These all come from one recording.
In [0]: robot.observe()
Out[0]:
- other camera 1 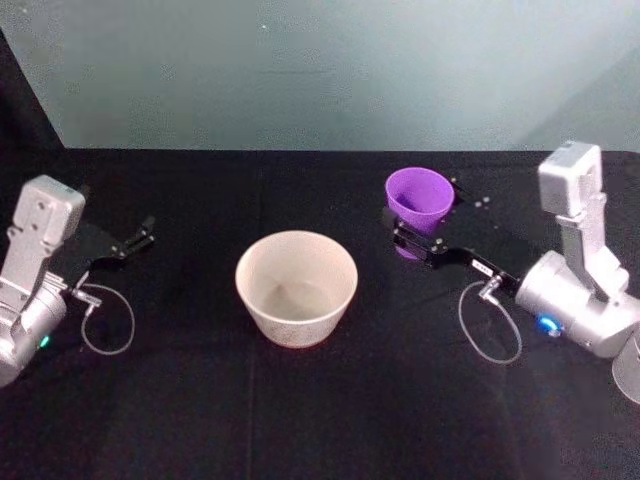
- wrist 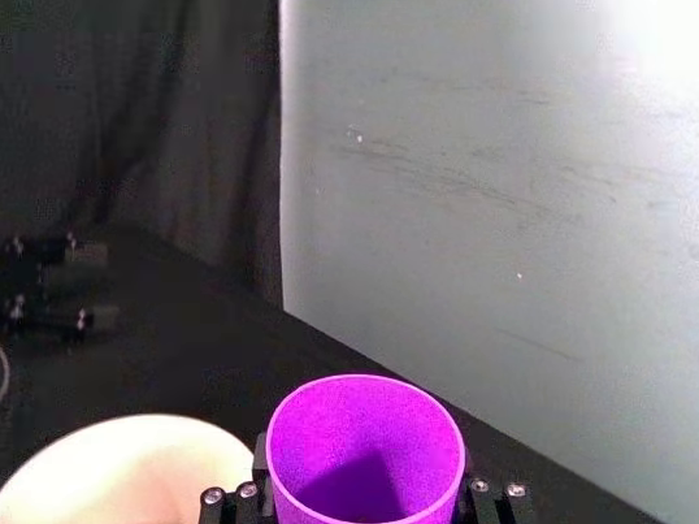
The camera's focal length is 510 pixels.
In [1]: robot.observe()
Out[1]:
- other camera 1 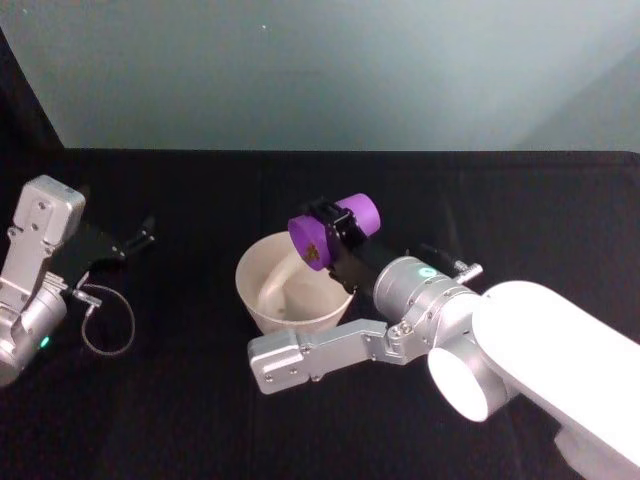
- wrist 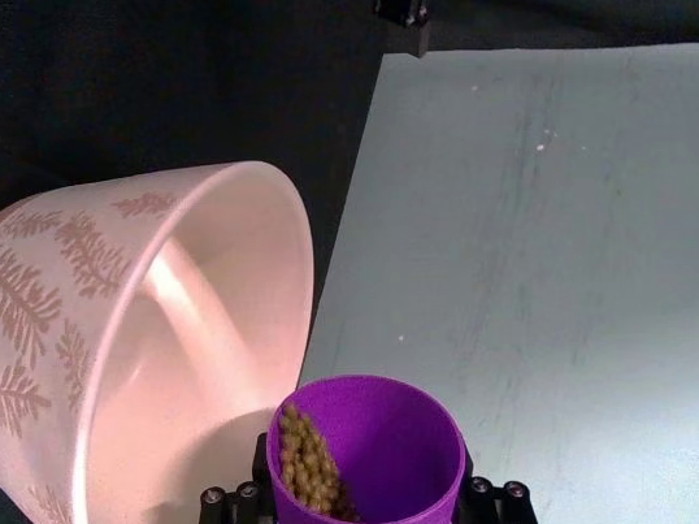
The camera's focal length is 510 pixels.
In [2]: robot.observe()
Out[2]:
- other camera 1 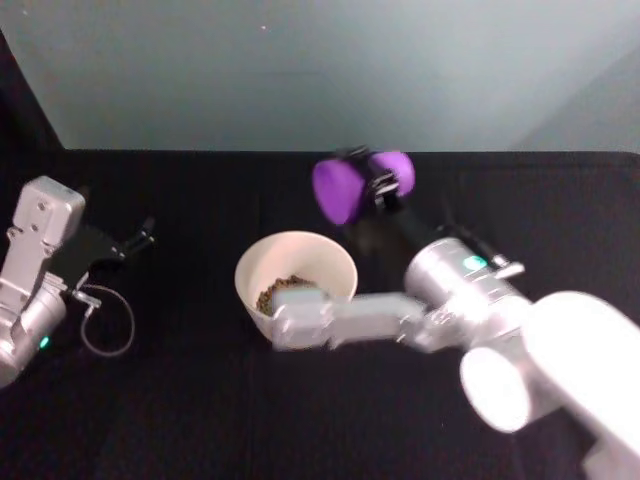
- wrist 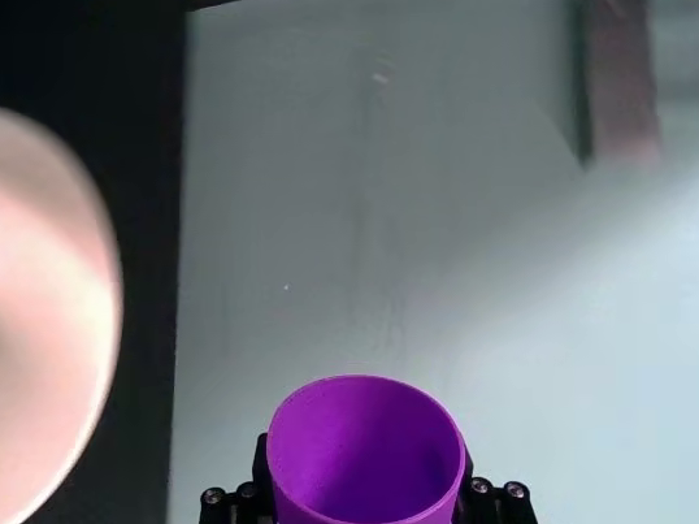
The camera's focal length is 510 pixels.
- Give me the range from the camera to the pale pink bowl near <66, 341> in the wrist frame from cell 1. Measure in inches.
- 4.3 inches
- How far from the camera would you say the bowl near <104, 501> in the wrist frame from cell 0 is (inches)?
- 11.8 inches
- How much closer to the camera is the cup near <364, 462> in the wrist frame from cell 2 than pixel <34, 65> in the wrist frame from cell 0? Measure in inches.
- 21.9 inches
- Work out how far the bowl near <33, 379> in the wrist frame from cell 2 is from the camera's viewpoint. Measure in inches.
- 8.0 inches
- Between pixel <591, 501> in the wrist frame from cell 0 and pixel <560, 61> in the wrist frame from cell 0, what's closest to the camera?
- pixel <591, 501> in the wrist frame from cell 0
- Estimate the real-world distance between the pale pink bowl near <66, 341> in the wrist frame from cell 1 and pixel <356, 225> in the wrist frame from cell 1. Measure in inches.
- 27.5 inches
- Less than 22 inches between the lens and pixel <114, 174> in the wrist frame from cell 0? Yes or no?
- no
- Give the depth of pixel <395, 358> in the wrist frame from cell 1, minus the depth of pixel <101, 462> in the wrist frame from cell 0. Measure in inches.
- 17.6 inches
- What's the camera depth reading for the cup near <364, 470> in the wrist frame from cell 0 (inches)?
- 6.4 inches
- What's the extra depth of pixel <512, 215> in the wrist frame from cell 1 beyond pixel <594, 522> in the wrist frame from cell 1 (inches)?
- 4.1 inches
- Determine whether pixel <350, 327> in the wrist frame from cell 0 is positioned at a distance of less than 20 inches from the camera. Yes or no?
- no
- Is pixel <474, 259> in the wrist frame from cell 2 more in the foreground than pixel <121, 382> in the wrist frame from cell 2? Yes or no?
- no
